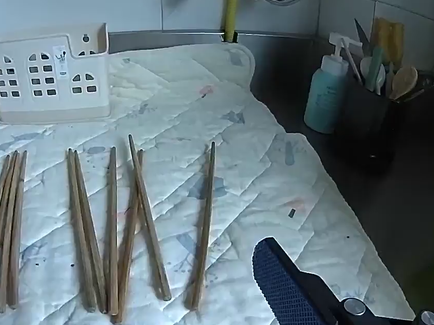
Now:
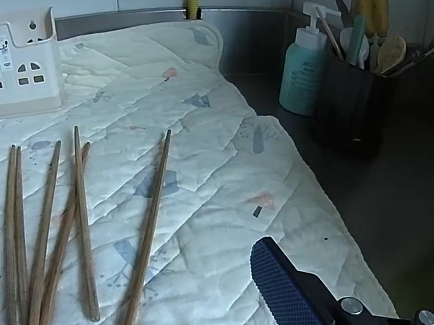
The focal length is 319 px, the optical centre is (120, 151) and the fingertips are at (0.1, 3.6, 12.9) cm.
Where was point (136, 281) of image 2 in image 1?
[198, 267]
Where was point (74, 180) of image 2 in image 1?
[134, 182]
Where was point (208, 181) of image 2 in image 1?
[250, 187]
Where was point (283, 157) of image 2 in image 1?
[310, 168]
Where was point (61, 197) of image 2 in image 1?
[123, 196]
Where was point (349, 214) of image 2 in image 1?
[365, 219]
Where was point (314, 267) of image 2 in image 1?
[338, 260]
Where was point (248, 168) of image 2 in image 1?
[282, 178]
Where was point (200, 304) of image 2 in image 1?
[252, 285]
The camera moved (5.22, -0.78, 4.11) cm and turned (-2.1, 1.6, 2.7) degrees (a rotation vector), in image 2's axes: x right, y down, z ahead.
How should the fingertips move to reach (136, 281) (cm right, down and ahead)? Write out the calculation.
Same point in image 1: (198, 267)
Lens distortion: too large to triangulate
Estimated depth ≈ 21.5 cm
Right of the camera ≈ 1.1 cm
Down from the camera ≈ 9.3 cm
From the fingertips = (right, down, depth) - fingertips = (1.1, 9.3, 21.5) - (0.1, 3.6, 12.9) = (1.0, 5.7, 8.6) cm
Between the fingers? no
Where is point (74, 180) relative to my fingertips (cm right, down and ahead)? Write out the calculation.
Same point in image 1: (134, 182)
Lens distortion: small
With the camera's turn undone = (134, 182) rotated by (2.1, -1.6, -2.7) degrees = (126, 170)
Disparity in x = 126 - 74 = 52 px
Pixels from centre = 126 - 120 = 6 px
Depth = (focal length · move right - pixels from centre · move ahead) / disparity = (319 · 5.22 - 6 · 4.11) / 52 = (1665.18 - 24.66) / 52 = 1640.52 / 52 = 31.5 cm
Right of the camera = (x - centre x) · depth / focal length = (74 - 120) · 31.5 / 319 = -4.5 cm
Down from the camera = (y - centre y) · depth / focal length = (180 - 151) · 31.5 / 319 = 2.9 cm
From the fingertips = (right, down, depth) - fingertips = (-4.5, 2.9, 31.5) - (0.1, 3.6, 12.9) = (-4.6, -0.7, 18.6) cm
Between the fingers? no
